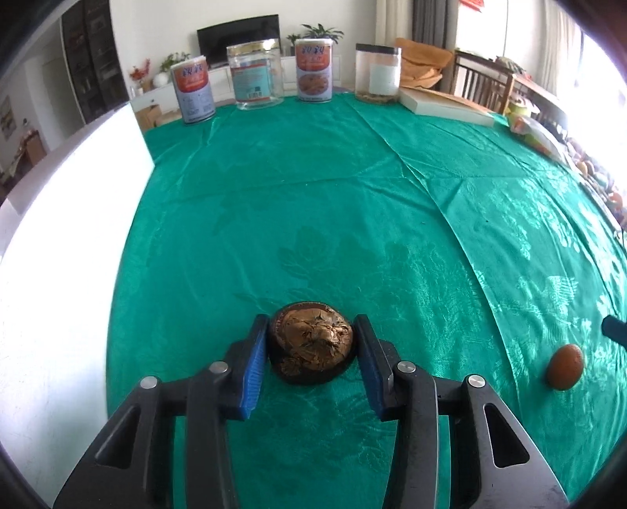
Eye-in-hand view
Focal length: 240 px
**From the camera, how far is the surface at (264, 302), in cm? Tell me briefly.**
Estimated at 14.0 centimetres.

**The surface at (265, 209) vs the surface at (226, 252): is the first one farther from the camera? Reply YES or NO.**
YES.

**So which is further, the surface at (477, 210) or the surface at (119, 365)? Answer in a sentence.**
The surface at (477, 210) lies farther out.

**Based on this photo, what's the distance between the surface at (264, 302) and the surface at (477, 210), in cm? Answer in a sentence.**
My estimate is 20.2 centimetres.

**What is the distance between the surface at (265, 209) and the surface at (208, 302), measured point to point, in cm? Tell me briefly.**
Just about 8.8 centimetres.

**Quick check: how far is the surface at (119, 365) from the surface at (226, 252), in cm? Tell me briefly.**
Close to 11.4 centimetres.

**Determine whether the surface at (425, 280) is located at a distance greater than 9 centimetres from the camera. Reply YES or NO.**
YES.

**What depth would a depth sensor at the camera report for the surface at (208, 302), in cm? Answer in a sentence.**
The camera is 14.0 centimetres from the surface at (208, 302).

